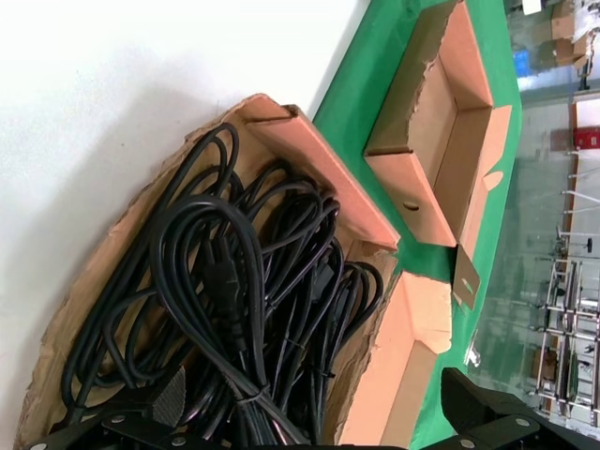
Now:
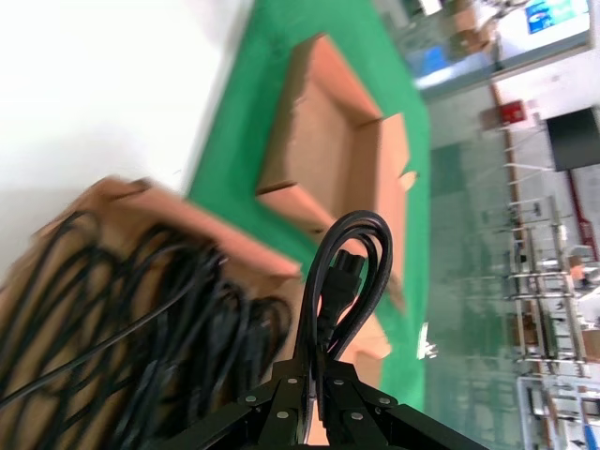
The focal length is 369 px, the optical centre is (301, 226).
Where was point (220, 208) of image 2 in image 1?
hidden
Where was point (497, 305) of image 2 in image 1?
[521, 332]
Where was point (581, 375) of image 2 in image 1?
[595, 424]
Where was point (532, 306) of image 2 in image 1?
[558, 342]
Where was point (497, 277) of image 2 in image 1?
[528, 305]
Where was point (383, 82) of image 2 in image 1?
[490, 71]
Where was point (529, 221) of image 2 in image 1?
[576, 255]
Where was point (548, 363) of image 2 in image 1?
[562, 403]
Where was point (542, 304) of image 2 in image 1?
[570, 343]
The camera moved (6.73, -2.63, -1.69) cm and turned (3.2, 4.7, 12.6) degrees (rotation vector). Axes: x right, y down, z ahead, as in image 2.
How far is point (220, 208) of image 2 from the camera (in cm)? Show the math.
In image 1: hidden, so can't triangulate
Depth: about 35.7 cm
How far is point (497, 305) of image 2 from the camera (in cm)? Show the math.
In image 1: (521, 332)
Lens distortion: small
With the camera's turn undone = (521, 332) rotated by (-3.2, -4.7, -12.6) degrees = (504, 303)
Disparity in x = 504 - 497 = 7 px, too small to triangulate
Depth: about 366.1 cm
